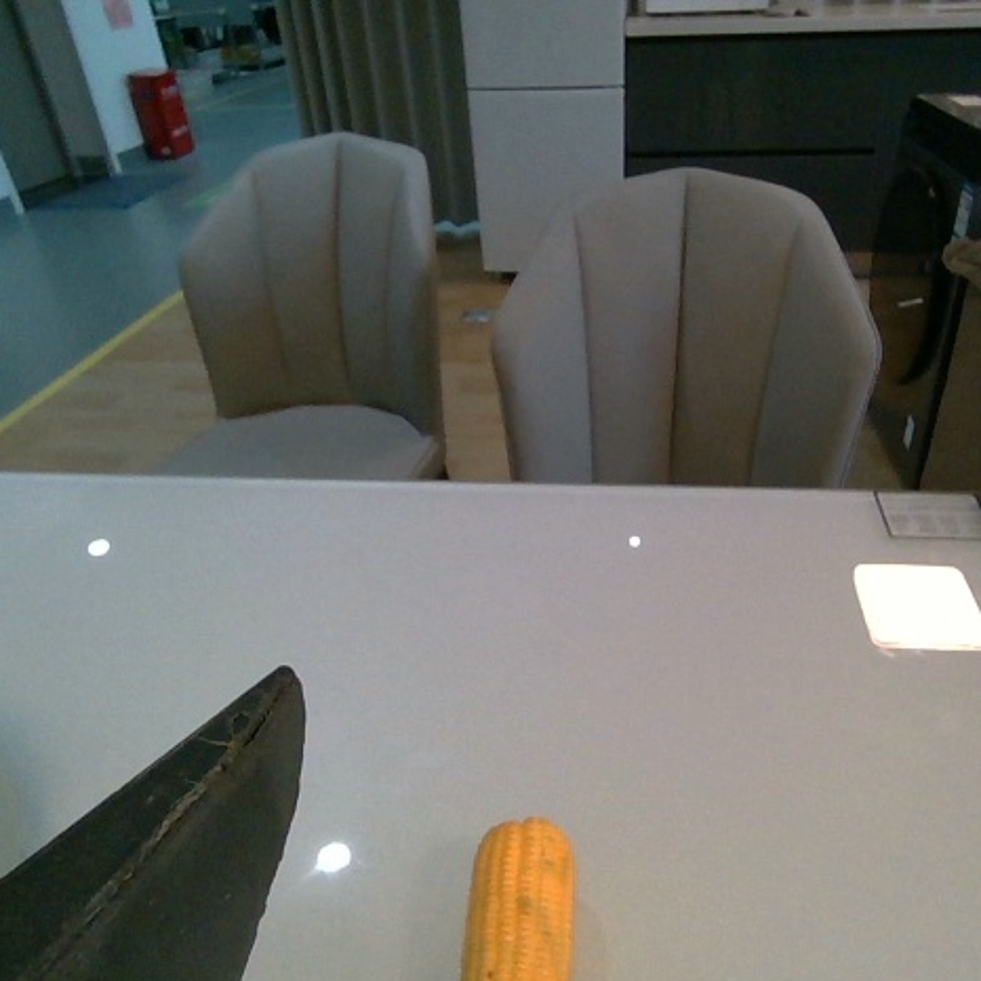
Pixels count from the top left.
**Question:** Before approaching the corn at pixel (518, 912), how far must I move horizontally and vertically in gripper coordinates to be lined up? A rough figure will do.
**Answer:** 4 cm left, 27 cm down

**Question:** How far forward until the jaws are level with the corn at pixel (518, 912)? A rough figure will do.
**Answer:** about 16 cm

